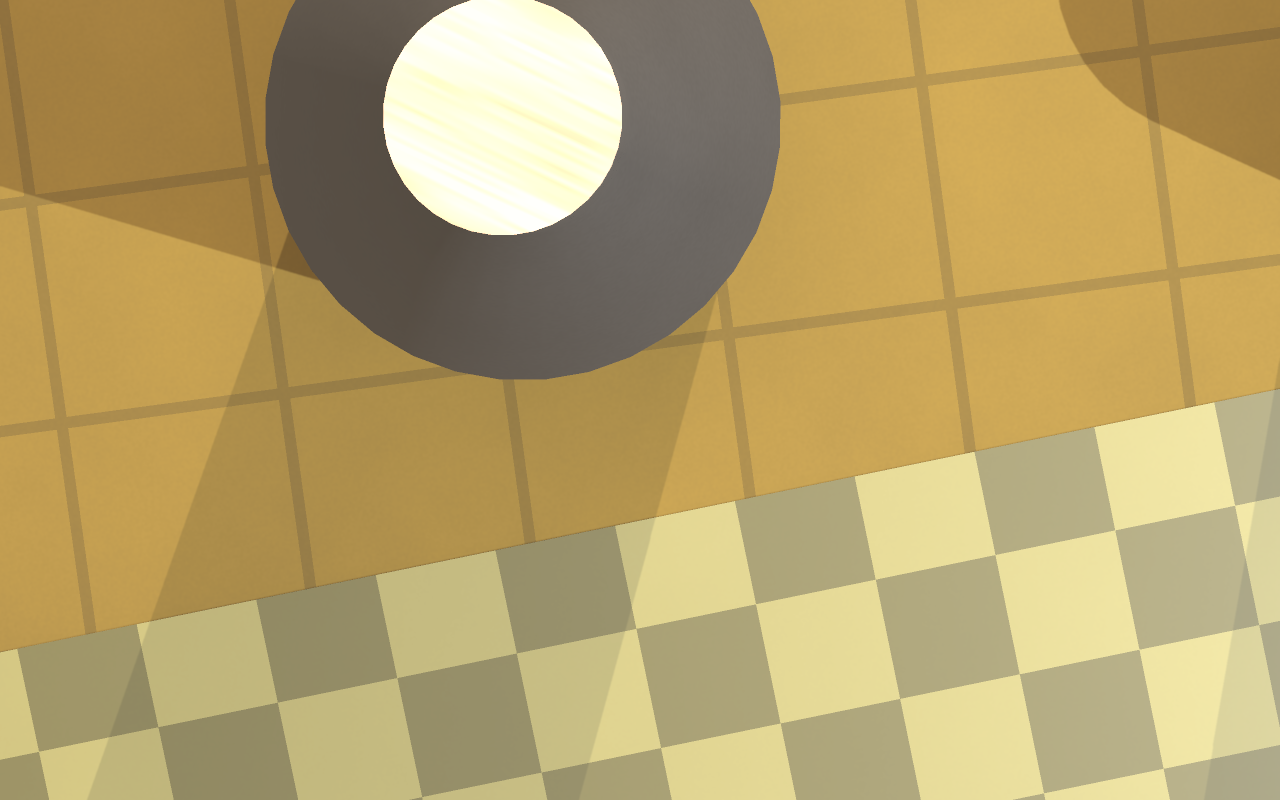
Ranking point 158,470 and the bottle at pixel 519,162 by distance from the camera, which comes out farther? point 158,470
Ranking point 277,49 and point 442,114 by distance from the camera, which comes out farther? point 277,49
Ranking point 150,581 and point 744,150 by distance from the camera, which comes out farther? point 150,581
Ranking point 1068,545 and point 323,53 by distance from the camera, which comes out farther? point 1068,545
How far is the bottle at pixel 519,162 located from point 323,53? approx. 10.2 cm
